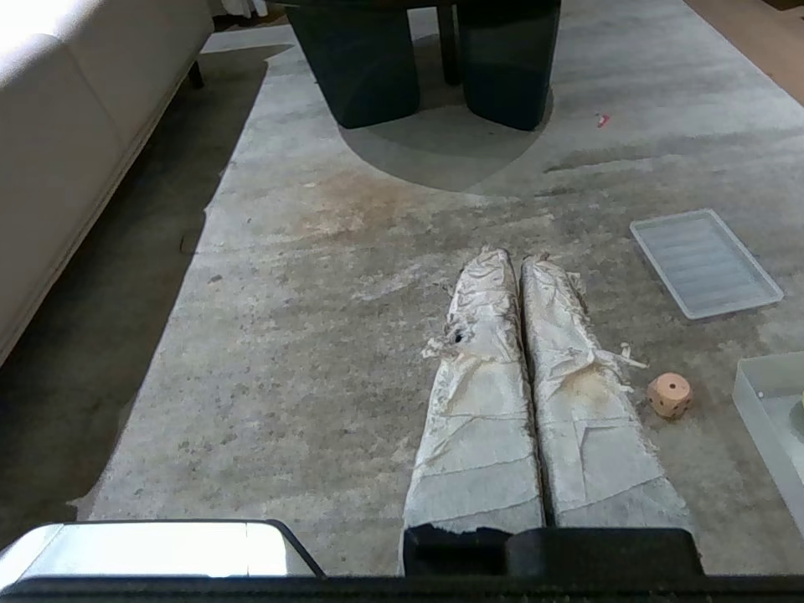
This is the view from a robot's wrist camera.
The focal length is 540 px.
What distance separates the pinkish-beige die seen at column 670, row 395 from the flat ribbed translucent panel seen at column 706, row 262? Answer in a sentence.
The distance from the pinkish-beige die seen at column 670, row 395 to the flat ribbed translucent panel seen at column 706, row 262 is 36.6 cm.
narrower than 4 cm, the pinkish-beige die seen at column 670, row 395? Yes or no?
no
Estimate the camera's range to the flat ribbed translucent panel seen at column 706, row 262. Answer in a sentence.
The distance from the camera to the flat ribbed translucent panel seen at column 706, row 262 is 103.5 cm.
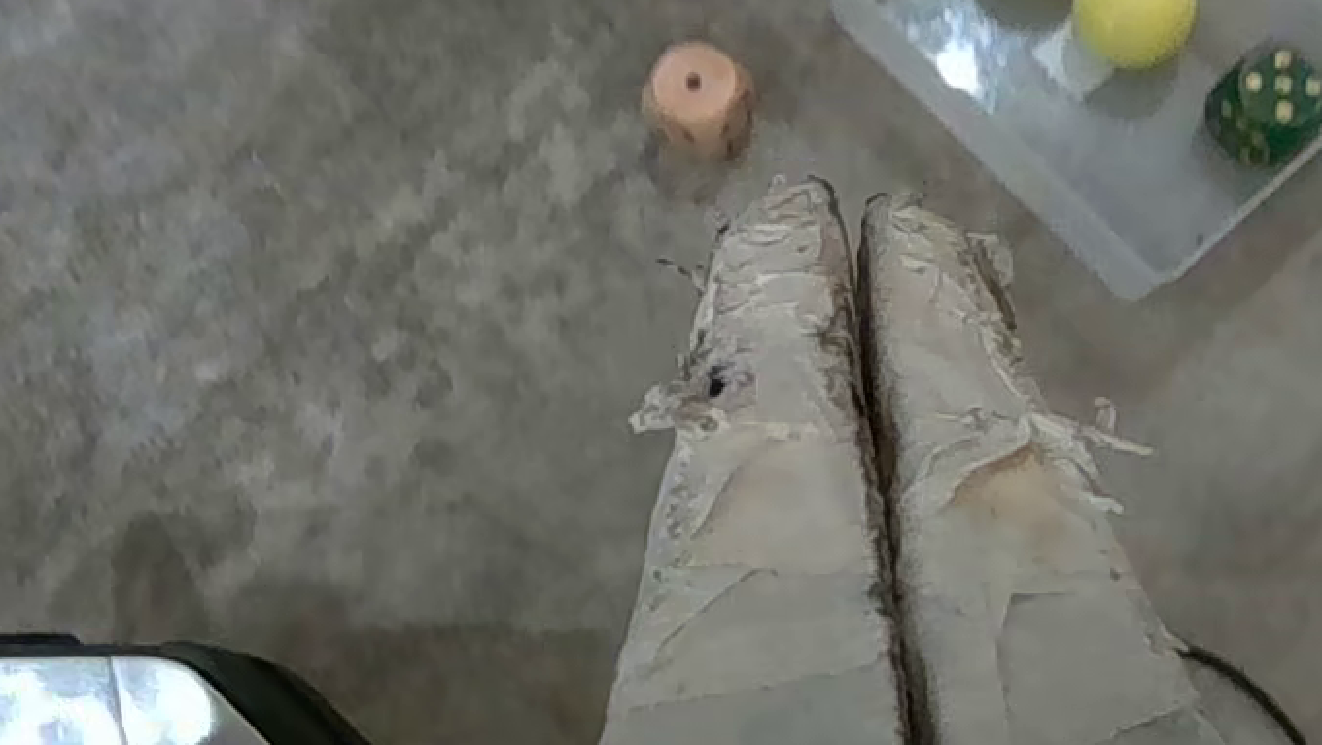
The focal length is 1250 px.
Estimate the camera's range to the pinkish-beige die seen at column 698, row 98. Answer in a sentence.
The distance from the camera to the pinkish-beige die seen at column 698, row 98 is 69.1 cm.
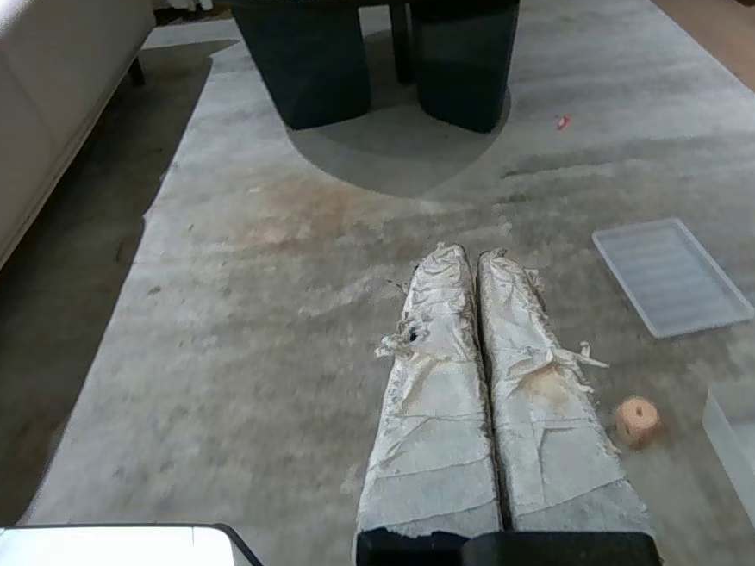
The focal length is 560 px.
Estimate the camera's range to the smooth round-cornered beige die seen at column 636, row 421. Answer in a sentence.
The distance from the camera to the smooth round-cornered beige die seen at column 636, row 421 is 76.4 cm.
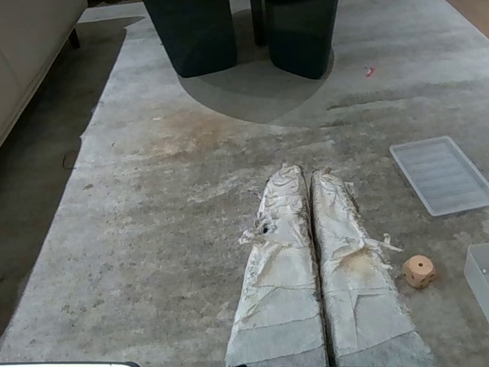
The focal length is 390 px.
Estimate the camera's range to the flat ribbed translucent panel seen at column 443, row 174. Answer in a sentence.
The distance from the camera to the flat ribbed translucent panel seen at column 443, row 174 is 103.6 cm.
